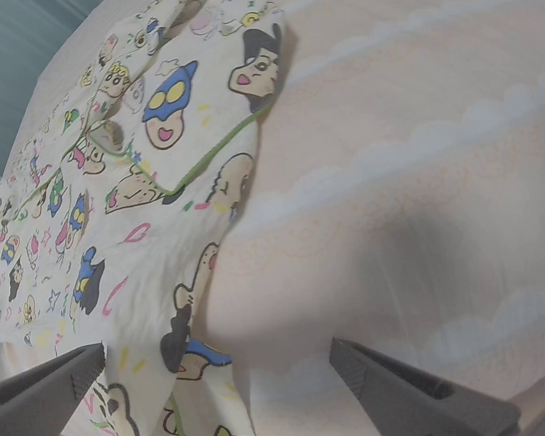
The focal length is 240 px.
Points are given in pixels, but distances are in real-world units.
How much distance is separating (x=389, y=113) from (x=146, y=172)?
13.7cm

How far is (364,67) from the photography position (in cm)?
12.1

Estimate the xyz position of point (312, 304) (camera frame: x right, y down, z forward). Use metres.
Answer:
(0.017, 0.034, 0.096)

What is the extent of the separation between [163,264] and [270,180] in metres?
0.06

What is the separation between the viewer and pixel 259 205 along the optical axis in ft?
0.38

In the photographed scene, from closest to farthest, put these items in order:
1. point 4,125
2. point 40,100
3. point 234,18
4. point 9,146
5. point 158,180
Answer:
point 158,180, point 234,18, point 40,100, point 4,125, point 9,146

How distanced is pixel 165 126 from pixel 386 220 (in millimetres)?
125

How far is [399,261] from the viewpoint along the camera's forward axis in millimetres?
91

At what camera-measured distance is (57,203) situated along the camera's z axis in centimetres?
19.4

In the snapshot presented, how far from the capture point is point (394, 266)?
0.297 feet

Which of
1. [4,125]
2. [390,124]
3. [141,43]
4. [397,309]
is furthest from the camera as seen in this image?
[4,125]

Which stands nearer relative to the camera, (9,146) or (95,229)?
(95,229)

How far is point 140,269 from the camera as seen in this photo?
0.10 m

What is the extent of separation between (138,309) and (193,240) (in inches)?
1.53

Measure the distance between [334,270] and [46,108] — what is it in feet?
2.40

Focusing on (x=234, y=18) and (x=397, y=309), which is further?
(x=234, y=18)

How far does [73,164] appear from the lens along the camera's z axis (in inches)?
7.96

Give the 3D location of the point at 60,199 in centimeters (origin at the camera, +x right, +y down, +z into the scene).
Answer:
(-22.4, -2.3, 19.3)

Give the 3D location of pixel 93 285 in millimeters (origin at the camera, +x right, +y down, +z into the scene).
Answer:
(-99, 38, 107)

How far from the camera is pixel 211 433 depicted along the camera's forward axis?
0.304ft

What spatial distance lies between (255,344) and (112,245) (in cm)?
9.7

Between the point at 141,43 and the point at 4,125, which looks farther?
the point at 4,125

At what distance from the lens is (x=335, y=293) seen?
0.09 m
